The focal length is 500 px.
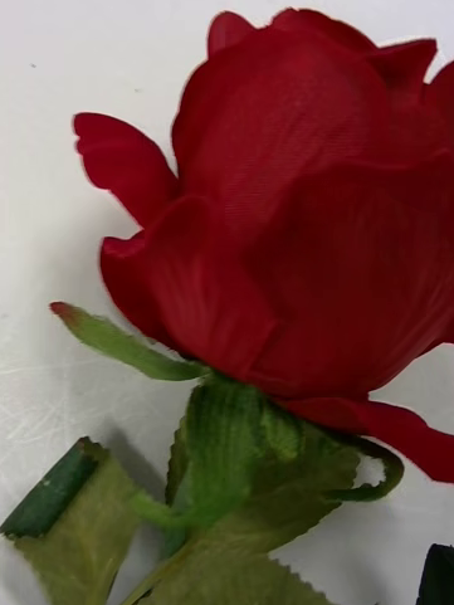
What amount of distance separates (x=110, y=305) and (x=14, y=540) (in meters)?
0.060

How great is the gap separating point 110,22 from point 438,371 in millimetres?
130

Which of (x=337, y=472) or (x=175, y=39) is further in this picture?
(x=175, y=39)

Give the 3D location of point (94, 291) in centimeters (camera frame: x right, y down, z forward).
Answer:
(-3.4, -0.3, 12.6)

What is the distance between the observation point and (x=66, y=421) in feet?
0.397

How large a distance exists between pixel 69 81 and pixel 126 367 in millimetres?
79

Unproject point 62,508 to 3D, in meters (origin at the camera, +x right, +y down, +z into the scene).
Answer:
(-0.038, 0.048, 0.110)

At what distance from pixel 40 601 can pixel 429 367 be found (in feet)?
0.374

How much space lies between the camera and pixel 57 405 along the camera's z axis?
0.398ft

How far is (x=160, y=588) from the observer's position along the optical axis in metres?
0.108

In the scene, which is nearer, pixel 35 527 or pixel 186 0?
pixel 35 527

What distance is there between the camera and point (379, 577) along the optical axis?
0.403 ft

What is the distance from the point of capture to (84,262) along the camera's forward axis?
12.7 centimetres

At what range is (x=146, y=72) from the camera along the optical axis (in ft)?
0.442

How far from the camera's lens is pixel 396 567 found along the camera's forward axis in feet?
0.405

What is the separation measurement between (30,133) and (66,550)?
10.5 cm

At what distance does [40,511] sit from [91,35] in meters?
0.124

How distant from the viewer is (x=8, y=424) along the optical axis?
120 millimetres

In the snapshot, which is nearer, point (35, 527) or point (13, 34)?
point (35, 527)

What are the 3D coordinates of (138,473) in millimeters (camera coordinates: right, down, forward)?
(-22, 43, 121)

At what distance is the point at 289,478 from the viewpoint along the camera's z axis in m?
0.112
